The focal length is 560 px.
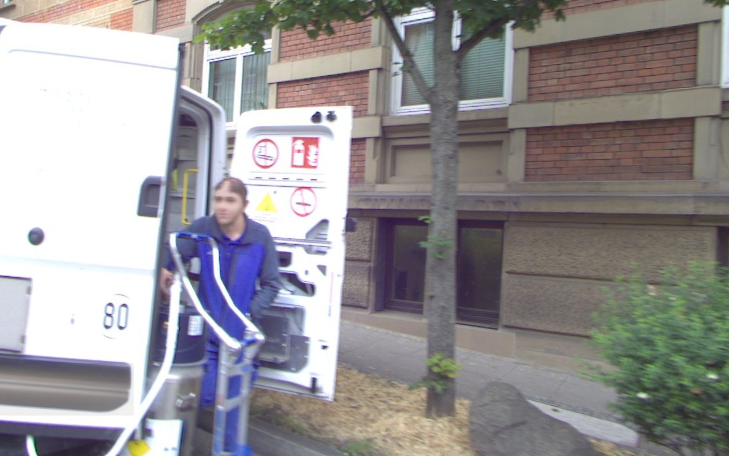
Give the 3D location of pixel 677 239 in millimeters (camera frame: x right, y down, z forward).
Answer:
(3132, 115, 6126)

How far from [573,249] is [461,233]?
2.86 m

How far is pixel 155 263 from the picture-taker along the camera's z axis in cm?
234

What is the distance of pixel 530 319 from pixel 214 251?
4609 millimetres

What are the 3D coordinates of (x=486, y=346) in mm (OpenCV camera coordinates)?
(1424, 1362, 6907)

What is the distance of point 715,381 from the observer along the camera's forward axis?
296 centimetres

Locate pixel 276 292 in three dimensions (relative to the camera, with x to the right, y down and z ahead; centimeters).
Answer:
(-50, 35, 313)

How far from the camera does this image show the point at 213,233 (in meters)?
3.10

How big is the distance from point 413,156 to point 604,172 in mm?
2351

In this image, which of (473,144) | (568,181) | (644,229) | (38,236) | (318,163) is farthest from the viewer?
(473,144)

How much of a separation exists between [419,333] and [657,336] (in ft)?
13.8

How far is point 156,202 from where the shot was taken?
94.3 inches

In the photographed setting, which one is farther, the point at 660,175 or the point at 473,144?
the point at 473,144

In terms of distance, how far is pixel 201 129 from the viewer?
145 inches

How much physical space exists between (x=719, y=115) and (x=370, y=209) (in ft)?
12.7

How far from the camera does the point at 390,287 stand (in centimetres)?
795

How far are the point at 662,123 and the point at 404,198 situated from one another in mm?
2875

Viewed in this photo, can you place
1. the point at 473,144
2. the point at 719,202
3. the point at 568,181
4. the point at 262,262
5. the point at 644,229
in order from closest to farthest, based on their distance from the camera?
the point at 262,262 < the point at 719,202 < the point at 644,229 < the point at 568,181 < the point at 473,144

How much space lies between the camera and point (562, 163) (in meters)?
6.74

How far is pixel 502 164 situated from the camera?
7.27 metres

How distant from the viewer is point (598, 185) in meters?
6.50

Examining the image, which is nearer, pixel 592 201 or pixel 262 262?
pixel 262 262

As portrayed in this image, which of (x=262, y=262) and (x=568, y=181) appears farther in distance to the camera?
(x=568, y=181)
